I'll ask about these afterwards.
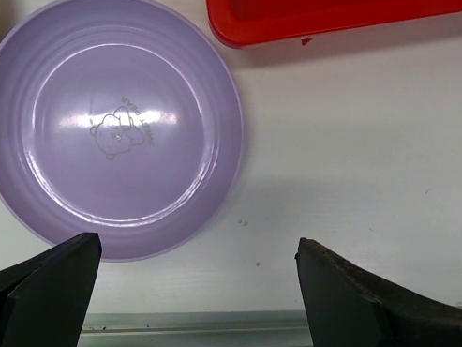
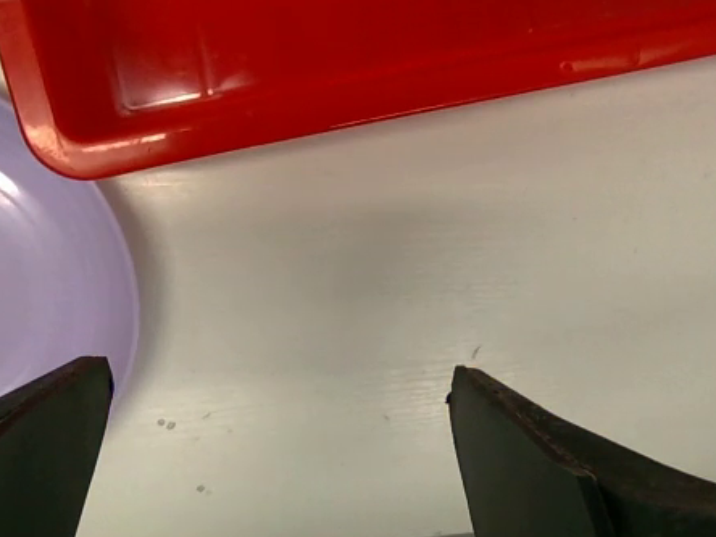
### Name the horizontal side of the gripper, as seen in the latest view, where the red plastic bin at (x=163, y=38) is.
left

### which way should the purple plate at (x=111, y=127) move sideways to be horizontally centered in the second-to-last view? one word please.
right

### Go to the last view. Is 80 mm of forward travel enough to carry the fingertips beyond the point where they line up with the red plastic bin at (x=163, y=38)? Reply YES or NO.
NO.

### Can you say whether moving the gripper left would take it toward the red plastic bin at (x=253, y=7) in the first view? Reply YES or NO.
NO.

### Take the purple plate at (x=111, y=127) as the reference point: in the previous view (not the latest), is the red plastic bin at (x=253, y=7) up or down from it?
up

